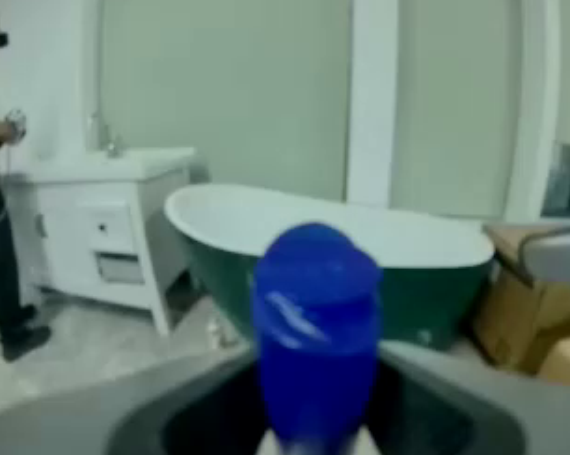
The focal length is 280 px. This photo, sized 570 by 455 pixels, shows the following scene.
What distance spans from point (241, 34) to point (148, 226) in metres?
1.086

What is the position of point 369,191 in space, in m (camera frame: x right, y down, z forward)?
(0.422, -0.180, 1.348)

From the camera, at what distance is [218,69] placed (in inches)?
54.54

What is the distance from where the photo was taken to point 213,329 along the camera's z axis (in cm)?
106.9

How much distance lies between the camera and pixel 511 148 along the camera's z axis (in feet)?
4.319

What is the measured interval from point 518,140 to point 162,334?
7.146ft

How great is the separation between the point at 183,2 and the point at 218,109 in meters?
0.661

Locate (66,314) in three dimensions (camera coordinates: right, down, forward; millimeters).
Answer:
(-1232, 499, 1364)

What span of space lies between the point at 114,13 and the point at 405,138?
190.5 cm

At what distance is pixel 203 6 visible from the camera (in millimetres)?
1265

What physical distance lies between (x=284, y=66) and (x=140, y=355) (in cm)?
155.9

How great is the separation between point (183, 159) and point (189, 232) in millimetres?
659

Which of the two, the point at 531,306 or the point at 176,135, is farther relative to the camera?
the point at 176,135

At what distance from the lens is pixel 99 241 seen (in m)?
1.124

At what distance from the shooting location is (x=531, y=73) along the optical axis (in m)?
1.062

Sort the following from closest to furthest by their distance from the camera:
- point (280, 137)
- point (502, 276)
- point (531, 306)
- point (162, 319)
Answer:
point (531, 306), point (502, 276), point (162, 319), point (280, 137)

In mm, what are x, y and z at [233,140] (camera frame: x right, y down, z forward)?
(-291, -481, 1518)

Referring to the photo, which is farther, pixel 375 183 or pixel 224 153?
pixel 224 153

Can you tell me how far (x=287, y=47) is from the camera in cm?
130.2

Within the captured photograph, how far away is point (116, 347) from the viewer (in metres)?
1.173

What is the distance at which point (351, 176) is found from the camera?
4.391 ft

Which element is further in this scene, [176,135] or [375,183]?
[176,135]

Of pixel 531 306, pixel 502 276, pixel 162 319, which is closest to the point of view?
pixel 531 306
